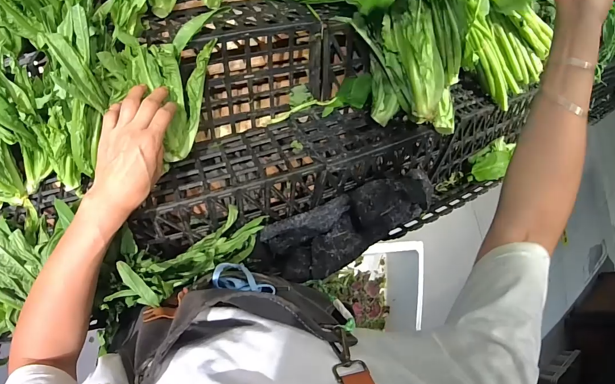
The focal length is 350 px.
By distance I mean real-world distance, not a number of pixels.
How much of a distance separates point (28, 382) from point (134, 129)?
27.7 cm

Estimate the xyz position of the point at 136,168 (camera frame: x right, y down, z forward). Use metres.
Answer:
(-0.169, -0.022, 0.316)

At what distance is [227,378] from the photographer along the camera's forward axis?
0.22 m

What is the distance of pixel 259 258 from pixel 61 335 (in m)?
0.33

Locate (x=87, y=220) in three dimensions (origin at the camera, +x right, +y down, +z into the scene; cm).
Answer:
(-21.2, 3.2, 28.9)

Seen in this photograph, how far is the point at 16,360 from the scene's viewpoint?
22.3 centimetres

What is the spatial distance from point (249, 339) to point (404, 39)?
0.37 m

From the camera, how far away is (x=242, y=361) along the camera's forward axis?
238 millimetres

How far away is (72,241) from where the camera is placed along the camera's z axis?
11.01 inches

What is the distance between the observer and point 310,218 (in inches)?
19.61

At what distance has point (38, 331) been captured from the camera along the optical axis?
0.24 meters

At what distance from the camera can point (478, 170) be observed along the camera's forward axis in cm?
64.6

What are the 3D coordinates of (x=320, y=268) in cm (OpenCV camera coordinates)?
(2.1, 10.7, 48.5)

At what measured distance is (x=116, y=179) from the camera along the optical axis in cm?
30.6

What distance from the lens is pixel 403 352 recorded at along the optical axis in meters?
0.25

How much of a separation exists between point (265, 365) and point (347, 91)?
42.0 centimetres
